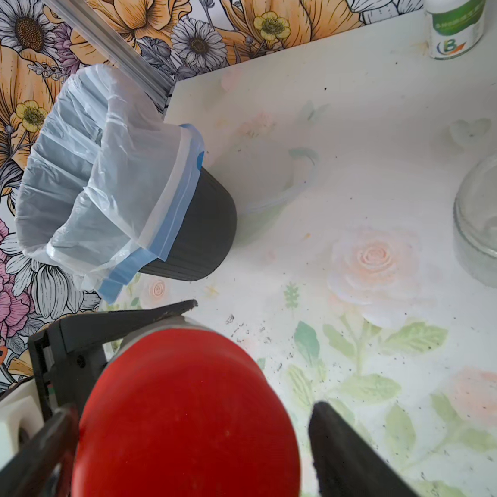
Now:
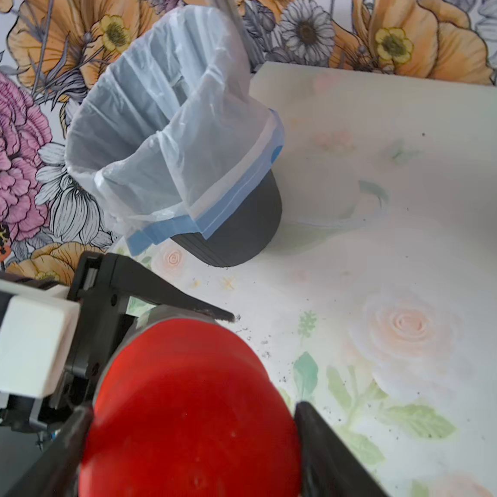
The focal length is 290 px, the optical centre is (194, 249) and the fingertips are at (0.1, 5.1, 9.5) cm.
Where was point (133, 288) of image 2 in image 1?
[89, 340]
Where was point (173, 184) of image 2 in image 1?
[115, 226]
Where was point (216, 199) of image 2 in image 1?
[159, 222]
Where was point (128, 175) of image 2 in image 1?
[74, 236]
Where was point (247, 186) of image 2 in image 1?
[184, 199]
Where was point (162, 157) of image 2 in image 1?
[96, 208]
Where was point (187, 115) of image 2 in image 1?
[102, 163]
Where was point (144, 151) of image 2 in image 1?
[78, 209]
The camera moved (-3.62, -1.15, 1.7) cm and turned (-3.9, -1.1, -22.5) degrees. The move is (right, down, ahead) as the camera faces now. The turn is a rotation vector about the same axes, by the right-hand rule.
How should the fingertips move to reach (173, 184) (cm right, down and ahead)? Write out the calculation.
Same point in image 1: (115, 226)
Lens distortion: small
Without the rotation = (115, 226) rotated by (3.9, 1.1, 22.5) degrees = (139, 179)
Disparity in x = 139 - 173 = -34 px
Pixels from centre = 139 - 194 = -55 px
Depth = (focal length · move right - pixels from centre · move ahead) / disparity = (290 · (-3.62) - (-55) · 1.7) / (-34) = (-1049.8 - (-93.5)) / (-34) = -956.3 / (-34) = 28.1 cm
Right of the camera ≈ -2.1 cm
Down from the camera ≈ -5.9 cm
Offset = (right, down, depth) - fingertips = (-2.1, -5.9, 28.1) - (0.1, 5.1, 9.5) = (-2.2, -11.0, 18.6) cm
Would the fingertips close on that exact spot? no
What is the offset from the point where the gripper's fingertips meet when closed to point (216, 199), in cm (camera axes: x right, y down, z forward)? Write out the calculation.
Same point in image 1: (159, 222)
Lens distortion: small
Without the rotation = (159, 222) rotated by (3.9, 1.1, 22.5) degrees = (181, 192)
Disparity in x = 181 - 216 = -35 px
Pixels from centre = 181 - 194 = -13 px
Depth = (focal length · move right - pixels from centre · move ahead) / disparity = (290 · (-3.62) - (-13) · 1.7) / (-35) = (-1049.8 - (-22.1)) / (-35) = -1027.7 / (-35) = 29.4 cm
Right of the camera ≈ 2.3 cm
Down from the camera ≈ -4.8 cm
Offset = (right, down, depth) - fingertips = (2.3, -4.8, 29.4) - (0.1, 5.1, 9.5) = (2.2, -9.9, 19.9) cm
Would the fingertips close on that exact spot? no
